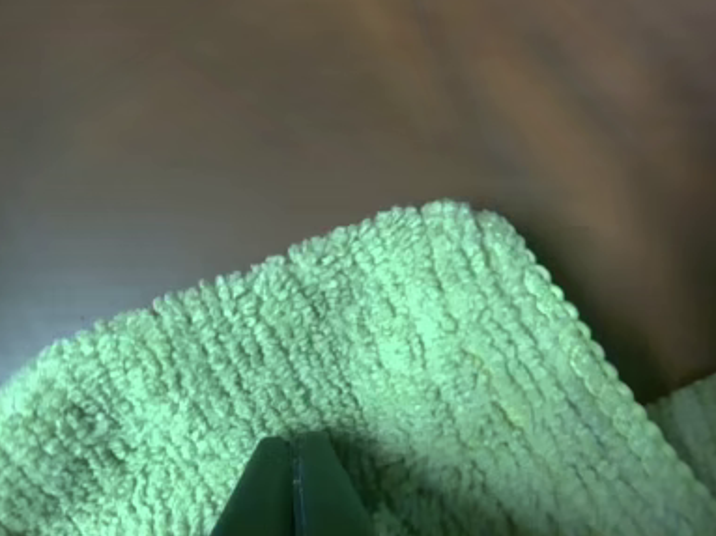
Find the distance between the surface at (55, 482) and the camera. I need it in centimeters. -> 9.3 cm
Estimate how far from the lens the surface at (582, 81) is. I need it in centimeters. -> 11.0 cm
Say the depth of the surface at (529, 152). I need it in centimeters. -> 10.8 cm
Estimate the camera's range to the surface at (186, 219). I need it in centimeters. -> 10.6 cm
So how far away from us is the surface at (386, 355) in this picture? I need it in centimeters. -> 9.5 cm
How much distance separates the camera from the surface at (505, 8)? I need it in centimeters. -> 11.3 cm
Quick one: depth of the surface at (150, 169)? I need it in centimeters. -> 10.8 cm
